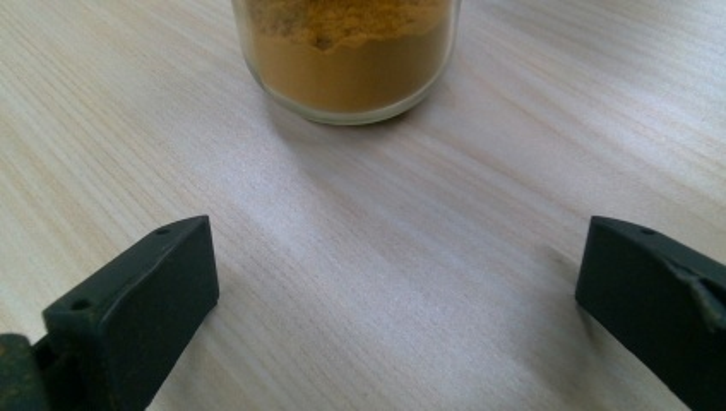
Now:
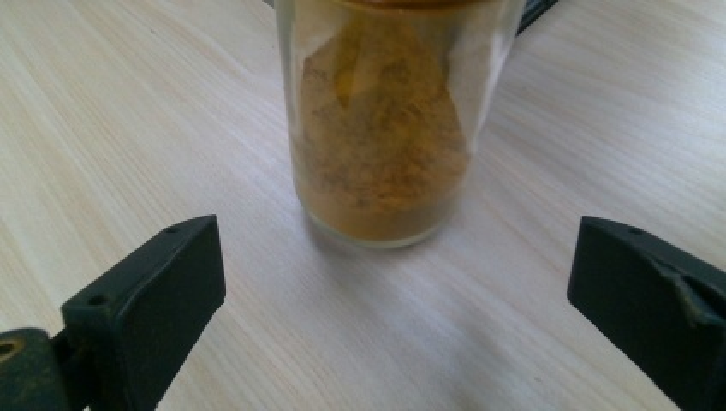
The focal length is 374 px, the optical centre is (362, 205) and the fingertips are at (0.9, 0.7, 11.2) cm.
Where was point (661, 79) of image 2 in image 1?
out of view
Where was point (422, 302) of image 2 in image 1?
[410, 186]
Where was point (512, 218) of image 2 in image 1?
[512, 92]
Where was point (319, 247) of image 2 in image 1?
[282, 137]
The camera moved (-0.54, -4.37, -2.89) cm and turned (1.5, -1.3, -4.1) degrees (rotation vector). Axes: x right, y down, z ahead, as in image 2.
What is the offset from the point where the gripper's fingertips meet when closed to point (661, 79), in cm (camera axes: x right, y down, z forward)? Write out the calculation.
Match in image 1: out of view, so can't triangulate
Depth by eye: about 22.1 cm
Right of the camera: about 17.9 cm
Down from the camera: about -7.5 cm
From the fingertips = (right, down, depth) - fingertips = (17.9, -7.5, 22.1) - (0.9, 0.7, 11.2) = (17.0, -8.2, 10.9) cm
Between the fingers? no
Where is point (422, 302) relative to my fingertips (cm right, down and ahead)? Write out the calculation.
Match in image 1: (410, 186)
Lens distortion: small
Corrected for the turn = (410, 186) rotated by (-1.5, 1.3, 4.1) degrees = (419, 200)
Disparity in y = 200 - 302 = -102 px
Pixels from centre = 200 - 205 = -5 px
Depth = (focal length * move down - pixels from centre * move ahead) / disparity = (374 * (-4.37) - (-5) * (-2.89)) / (-102) = (-1634.38 - 14.45) / (-102) = -1648.83 / (-102) = 16.2 cm
Right of the camera = (x - centre x) * depth / focal length = (422 - 362) * 16.2 / 374 = 2.6 cm
Down from the camera = (y - centre y) * depth / focal length = (302 - 205) * 16.2 / 374 = 4.2 cm
From the fingertips = (right, down, depth) - fingertips = (2.6, 4.2, 16.2) - (0.9, 0.7, 11.2) = (1.7, 3.5, 5.0) cm
Between the fingers? no
